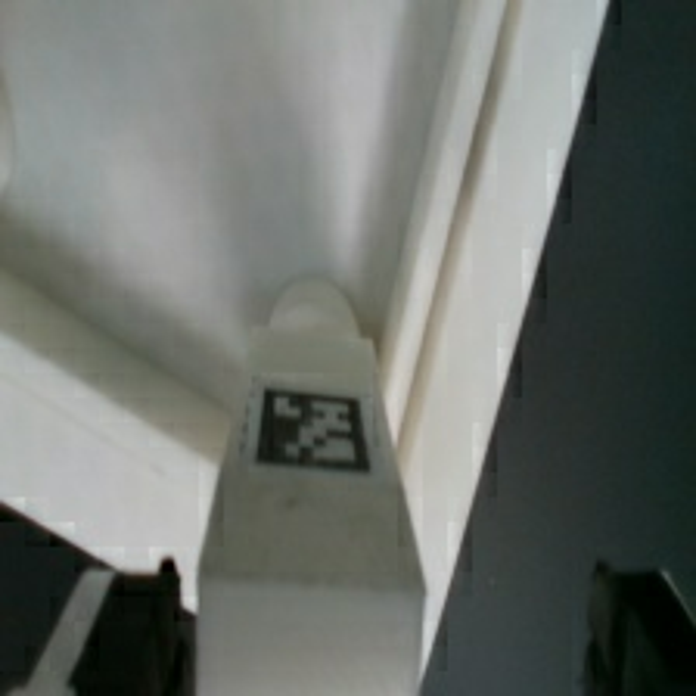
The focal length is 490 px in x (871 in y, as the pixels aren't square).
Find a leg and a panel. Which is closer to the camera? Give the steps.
Leg: pixel (309, 498), depth ≈ 7.5 cm
Panel: pixel (187, 187), depth ≈ 15.1 cm
Compare the depths: 7.5 < 15.1
Answer: leg
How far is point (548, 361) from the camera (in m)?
0.168
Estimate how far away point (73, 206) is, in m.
0.149
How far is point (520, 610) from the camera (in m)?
0.180
